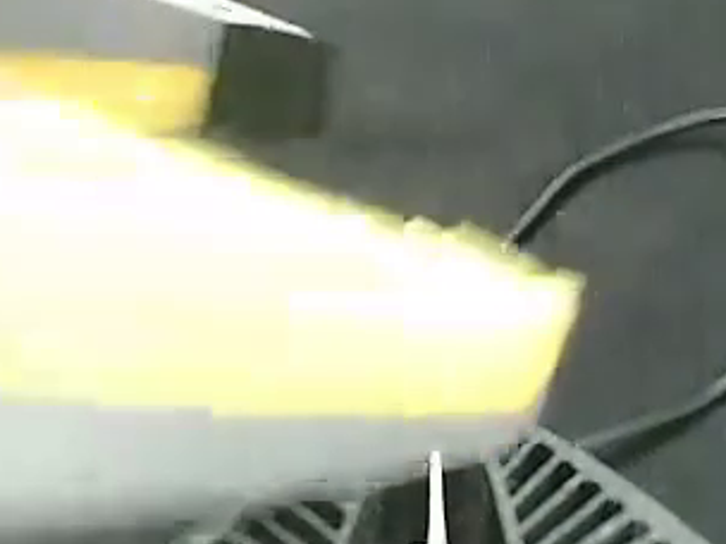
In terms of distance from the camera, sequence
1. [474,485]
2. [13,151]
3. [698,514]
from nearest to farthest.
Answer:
[13,151]
[474,485]
[698,514]

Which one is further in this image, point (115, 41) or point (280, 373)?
point (115, 41)

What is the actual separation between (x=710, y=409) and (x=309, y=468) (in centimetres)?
22.6

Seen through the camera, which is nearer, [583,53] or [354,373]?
[354,373]

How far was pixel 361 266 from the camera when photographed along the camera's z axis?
76 millimetres

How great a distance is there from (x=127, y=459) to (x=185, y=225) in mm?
16

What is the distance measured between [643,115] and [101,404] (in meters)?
0.300

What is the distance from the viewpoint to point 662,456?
27.8cm

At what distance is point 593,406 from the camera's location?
0.944 ft

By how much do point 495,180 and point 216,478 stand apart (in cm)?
26.6

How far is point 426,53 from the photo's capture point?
1.200 feet

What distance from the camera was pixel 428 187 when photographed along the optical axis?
0.334 m

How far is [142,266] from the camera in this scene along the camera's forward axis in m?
0.066

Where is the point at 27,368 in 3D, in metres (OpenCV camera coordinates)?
(-0.019, 0.005, 0.065)

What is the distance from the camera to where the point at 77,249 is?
64 mm

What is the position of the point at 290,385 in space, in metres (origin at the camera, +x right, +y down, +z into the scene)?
(-0.005, 0.008, 0.075)

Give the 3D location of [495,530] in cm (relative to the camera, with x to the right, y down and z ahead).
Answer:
(1.3, 2.6, 10.9)

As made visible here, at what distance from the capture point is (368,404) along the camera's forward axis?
0.081m

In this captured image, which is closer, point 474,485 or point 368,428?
point 368,428

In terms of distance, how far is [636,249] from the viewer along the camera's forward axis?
31.4cm

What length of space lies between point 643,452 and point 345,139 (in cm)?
13.7

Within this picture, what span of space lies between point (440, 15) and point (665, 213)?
11.1 centimetres

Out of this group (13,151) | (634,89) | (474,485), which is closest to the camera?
(13,151)
